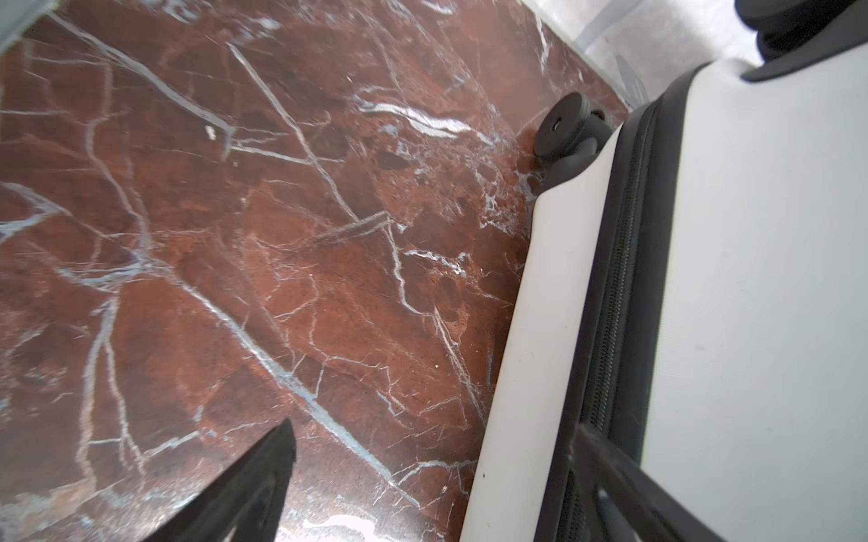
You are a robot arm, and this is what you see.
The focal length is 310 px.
How would you describe where the caster wheel located at (x=561, y=131) is, relative to the fingers, on all three gripper axes? Seen from the gripper's frame, the fingertips reach the caster wheel located at (x=561, y=131) by moving 117 mm to the right, 69 mm up and 229 mm forward.
